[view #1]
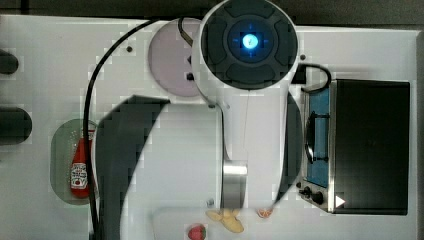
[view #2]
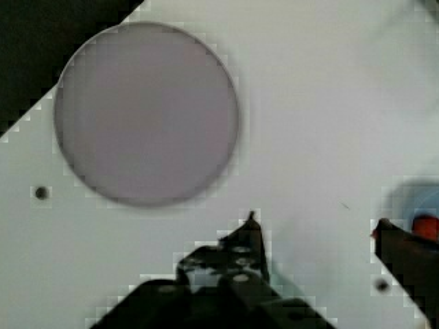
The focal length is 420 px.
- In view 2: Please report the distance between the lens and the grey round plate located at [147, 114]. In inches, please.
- 22.1 inches
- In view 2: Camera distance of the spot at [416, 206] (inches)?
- 23.1 inches
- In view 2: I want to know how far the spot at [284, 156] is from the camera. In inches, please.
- 23.1 inches
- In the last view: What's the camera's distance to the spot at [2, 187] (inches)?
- 22.9 inches
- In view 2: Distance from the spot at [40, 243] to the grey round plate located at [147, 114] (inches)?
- 8.9 inches
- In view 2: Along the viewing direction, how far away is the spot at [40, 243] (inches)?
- 23.0 inches
